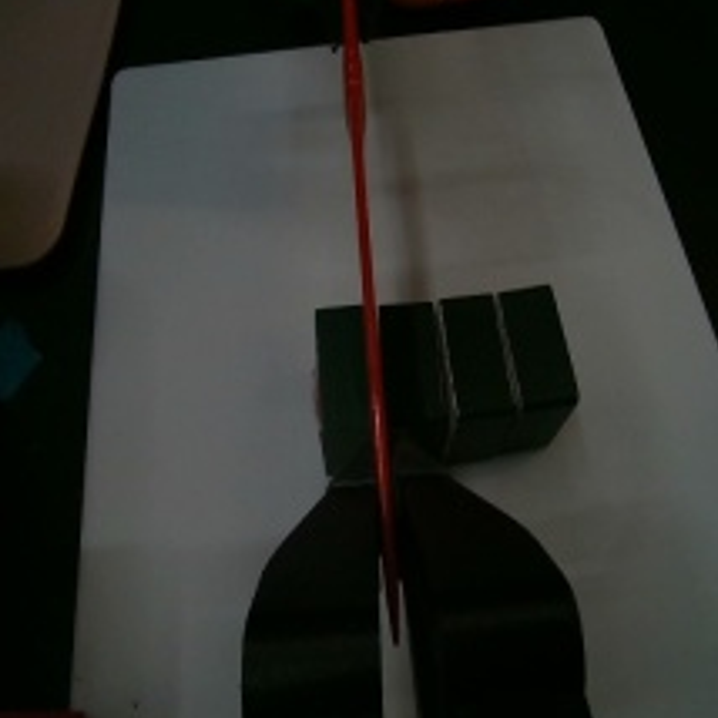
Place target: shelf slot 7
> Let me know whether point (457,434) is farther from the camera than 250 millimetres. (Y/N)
N
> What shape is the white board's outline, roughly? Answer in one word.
Rectangular
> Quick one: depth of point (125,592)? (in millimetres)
194 millimetres
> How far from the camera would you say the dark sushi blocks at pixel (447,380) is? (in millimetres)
180 millimetres
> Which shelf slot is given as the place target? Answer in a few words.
Shelf slot 7
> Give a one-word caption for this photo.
Cutting
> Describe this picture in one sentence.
A thin red blade-like object is held over a row of dark green blocks on a white board, with two dark gripper fingers at the bottom of the dim view.
